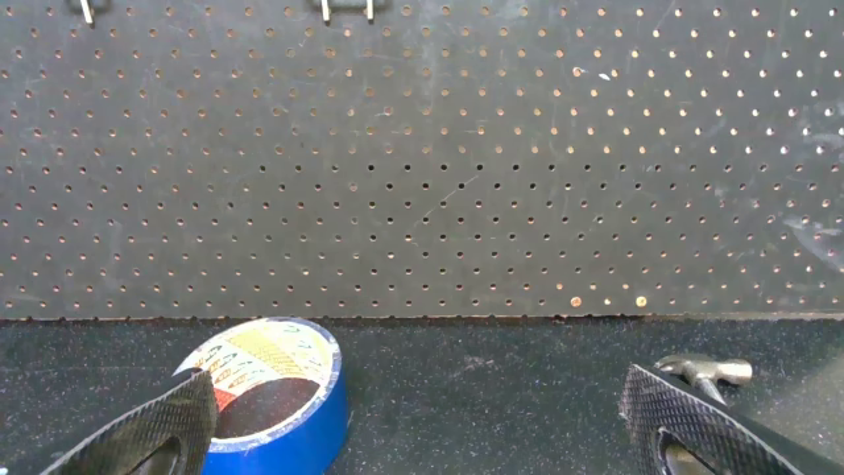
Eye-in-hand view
If you number the objects in this photo along a horizontal line so that the hammer at (699, 368) gets a larger number than the blue tape roll at (294, 449), do you start counting from the right or left?
left
If you read the photo like a line of Hebrew text, does the blue tape roll at (294, 449) come before or after the middle?
after
When adding a border on one side to centre the hammer at (699, 368), which side gets the border, right or left?
right
Scanning upward from the bottom edge of the image, which of the blue tape roll at (294, 449) or the hammer at (699, 368) do you hit last?
the hammer
